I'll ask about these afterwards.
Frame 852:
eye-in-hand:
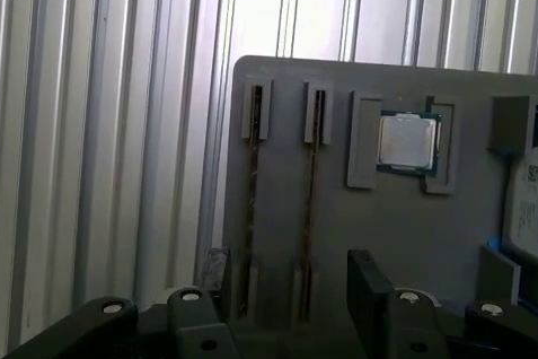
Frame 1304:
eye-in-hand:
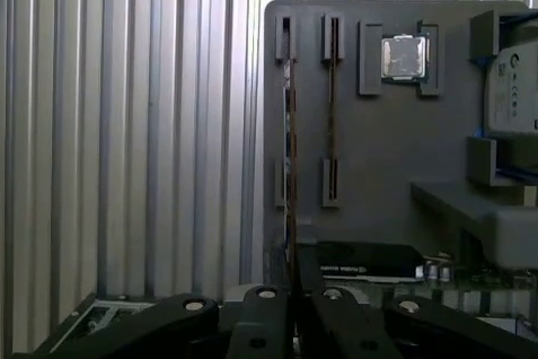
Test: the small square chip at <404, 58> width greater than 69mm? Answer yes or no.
No.
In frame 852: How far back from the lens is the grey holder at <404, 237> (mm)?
Approx. 274mm.
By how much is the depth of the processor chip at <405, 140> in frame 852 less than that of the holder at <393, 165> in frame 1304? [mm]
86mm.
